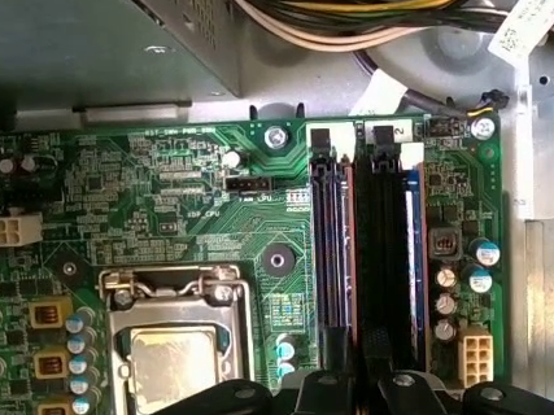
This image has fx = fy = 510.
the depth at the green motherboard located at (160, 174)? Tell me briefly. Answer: 184 mm, roughly.
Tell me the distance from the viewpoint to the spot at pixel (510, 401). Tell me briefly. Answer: About 104 mm.
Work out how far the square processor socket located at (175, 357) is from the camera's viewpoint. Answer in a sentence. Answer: It's about 183 mm away.
